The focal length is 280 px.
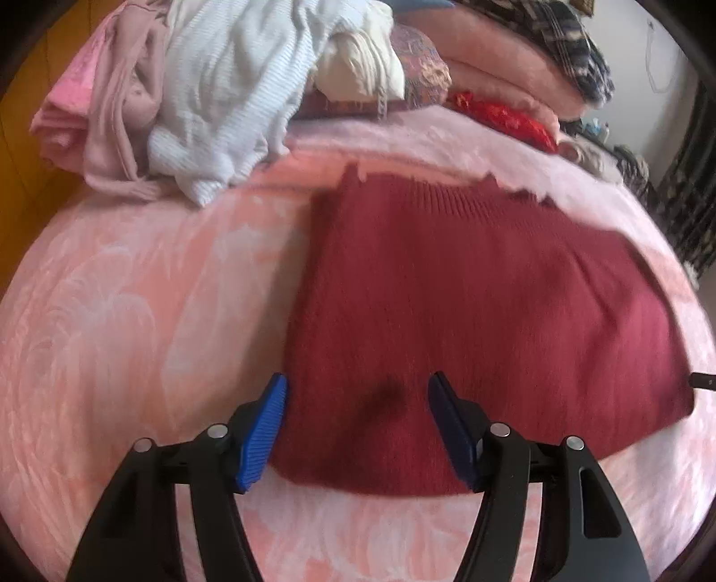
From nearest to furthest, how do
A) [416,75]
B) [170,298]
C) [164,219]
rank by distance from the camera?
[170,298] → [164,219] → [416,75]

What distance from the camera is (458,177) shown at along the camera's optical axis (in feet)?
1.055

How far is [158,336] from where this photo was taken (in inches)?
6.88

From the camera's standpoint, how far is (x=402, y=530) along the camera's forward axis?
11.9cm

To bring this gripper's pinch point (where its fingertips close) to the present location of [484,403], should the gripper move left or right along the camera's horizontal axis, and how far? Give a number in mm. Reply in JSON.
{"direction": "right", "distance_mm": 71}

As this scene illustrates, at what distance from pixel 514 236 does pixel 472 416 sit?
196 millimetres

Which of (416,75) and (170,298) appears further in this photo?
(416,75)

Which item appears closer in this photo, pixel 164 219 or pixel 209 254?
pixel 209 254

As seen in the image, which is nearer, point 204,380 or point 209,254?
point 204,380

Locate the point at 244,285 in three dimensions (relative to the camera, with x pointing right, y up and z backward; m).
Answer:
(-0.090, 0.015, -0.207)

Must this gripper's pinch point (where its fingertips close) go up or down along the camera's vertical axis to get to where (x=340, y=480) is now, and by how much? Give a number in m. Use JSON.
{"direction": "down", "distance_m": 0.051}

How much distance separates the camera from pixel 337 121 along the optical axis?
400 mm

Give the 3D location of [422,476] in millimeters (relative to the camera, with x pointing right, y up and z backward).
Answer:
(32, -85, -115)

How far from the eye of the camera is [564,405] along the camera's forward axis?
12.9 cm

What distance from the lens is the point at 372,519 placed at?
0.405 feet

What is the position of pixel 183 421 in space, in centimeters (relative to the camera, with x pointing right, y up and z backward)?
(-11.4, -7.7, -14.3)

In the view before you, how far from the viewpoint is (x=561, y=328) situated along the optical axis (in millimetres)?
158

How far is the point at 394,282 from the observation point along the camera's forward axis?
0.577ft

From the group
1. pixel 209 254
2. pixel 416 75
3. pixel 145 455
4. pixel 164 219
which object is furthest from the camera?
pixel 416 75

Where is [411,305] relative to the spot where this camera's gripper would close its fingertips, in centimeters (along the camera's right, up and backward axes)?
(3.3, 3.4, -3.7)

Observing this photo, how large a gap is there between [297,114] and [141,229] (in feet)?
1.006

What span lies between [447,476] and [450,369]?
60mm

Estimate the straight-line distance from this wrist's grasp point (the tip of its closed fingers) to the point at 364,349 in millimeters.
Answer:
21

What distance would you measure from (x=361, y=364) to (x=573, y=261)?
224mm

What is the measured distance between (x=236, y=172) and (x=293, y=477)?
306 millimetres

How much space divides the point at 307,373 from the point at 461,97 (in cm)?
75.2

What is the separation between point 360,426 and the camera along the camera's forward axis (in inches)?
4.97
